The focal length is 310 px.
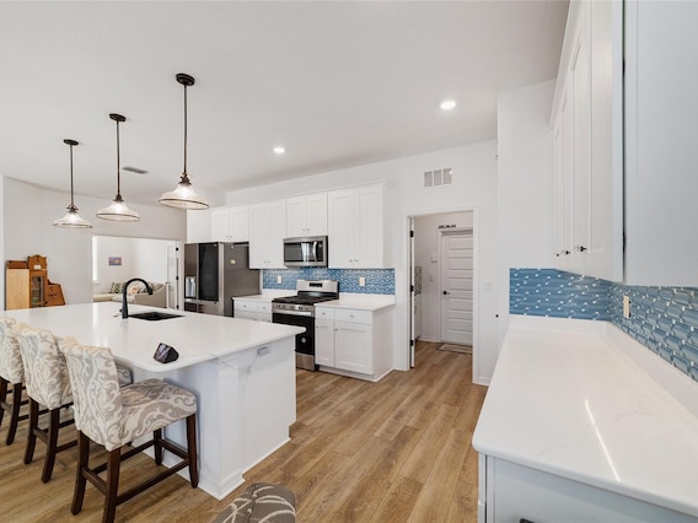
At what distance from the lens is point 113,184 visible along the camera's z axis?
17.3 feet

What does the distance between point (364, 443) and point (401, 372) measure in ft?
5.55

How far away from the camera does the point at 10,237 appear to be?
4.79 metres

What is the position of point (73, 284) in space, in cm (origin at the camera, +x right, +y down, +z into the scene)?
(-511, 42, 577)

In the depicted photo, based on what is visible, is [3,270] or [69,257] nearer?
[3,270]

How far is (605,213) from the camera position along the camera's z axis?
2.76 ft

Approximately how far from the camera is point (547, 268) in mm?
2376

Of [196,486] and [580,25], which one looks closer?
[580,25]

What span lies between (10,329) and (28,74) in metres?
1.84

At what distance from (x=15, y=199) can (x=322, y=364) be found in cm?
547

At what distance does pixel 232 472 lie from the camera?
1953 millimetres

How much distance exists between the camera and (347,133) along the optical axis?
3.35 metres

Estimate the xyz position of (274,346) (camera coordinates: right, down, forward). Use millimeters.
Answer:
(-546, 628, 2291)

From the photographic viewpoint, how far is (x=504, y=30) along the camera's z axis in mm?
1880

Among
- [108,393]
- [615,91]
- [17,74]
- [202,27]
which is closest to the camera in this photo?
[615,91]

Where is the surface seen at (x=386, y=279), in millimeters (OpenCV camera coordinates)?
(513, 243, 4246)

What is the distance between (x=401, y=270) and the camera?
412 centimetres

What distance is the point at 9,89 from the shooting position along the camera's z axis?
2.43 m

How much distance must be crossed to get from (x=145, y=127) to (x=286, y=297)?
2.60 metres

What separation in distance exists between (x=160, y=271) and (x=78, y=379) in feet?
27.4

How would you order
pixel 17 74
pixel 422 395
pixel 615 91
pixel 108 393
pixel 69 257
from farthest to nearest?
pixel 69 257 → pixel 422 395 → pixel 17 74 → pixel 108 393 → pixel 615 91

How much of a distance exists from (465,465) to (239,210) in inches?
185

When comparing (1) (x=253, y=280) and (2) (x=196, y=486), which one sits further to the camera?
(1) (x=253, y=280)
